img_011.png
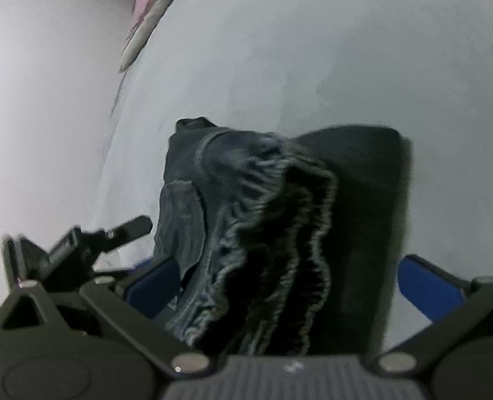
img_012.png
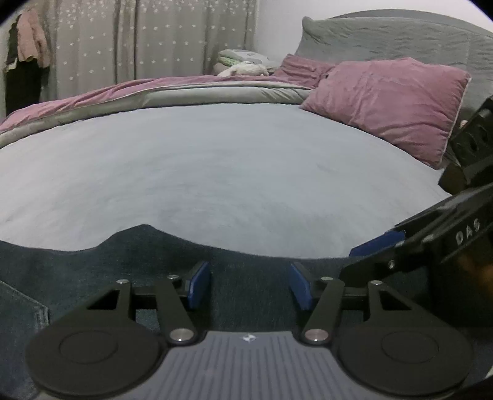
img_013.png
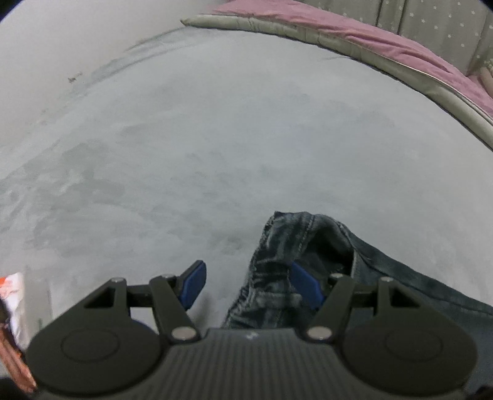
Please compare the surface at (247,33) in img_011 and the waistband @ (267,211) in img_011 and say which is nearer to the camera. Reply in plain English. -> Looks like the waistband @ (267,211) in img_011.
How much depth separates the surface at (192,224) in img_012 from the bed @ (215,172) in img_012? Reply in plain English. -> 10.2 centimetres behind.
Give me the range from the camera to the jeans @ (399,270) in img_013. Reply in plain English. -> 17.7 centimetres, roughly.
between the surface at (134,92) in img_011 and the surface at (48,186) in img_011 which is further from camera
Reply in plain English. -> My answer is the surface at (48,186) in img_011.
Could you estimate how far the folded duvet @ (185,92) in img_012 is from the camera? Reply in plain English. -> 79.4 centimetres from the camera.
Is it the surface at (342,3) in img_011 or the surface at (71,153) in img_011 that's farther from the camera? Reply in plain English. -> The surface at (71,153) in img_011 sits farther back.
